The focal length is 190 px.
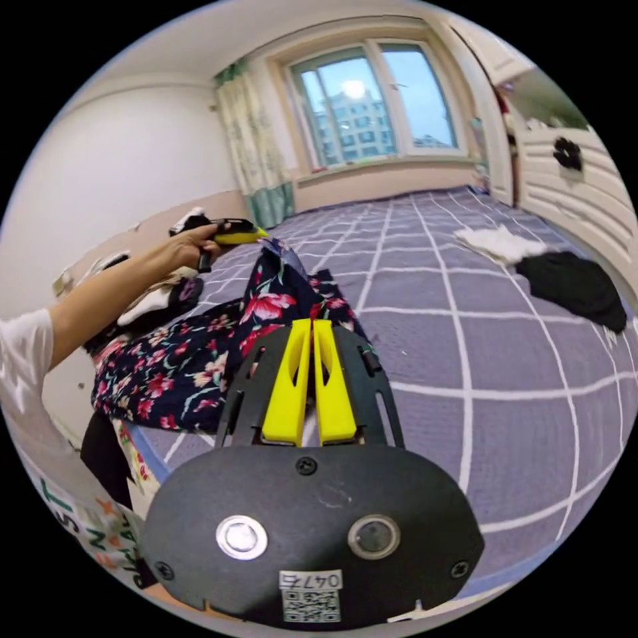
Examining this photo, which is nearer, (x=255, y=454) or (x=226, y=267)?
(x=255, y=454)

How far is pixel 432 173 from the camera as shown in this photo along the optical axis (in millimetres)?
1378

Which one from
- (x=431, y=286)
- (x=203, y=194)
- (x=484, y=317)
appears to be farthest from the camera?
(x=203, y=194)

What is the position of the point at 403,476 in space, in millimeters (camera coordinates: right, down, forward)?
(24, 45, 41)

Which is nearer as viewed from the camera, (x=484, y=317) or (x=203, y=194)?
(x=484, y=317)

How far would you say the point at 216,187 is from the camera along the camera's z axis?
1.675 meters

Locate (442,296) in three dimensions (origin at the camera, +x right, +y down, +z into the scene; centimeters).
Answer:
(29.7, -6.8, 40.0)

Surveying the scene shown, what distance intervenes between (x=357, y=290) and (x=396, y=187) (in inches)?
76.48

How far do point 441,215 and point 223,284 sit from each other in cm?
138.2

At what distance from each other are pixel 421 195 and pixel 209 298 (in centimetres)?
212.9

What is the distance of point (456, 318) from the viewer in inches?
13.31

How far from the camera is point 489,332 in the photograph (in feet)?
0.922

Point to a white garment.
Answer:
(498, 242)

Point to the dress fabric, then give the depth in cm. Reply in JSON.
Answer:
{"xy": [173, 372], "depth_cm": 41.3}

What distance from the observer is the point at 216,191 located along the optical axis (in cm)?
169.0

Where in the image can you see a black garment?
(575, 282)

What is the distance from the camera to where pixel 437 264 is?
1.689 ft

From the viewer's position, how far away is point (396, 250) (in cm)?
67.7

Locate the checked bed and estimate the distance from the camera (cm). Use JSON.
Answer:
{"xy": [465, 345], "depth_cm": 28.3}

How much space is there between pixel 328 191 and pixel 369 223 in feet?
4.164

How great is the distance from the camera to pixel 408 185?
157.8 centimetres
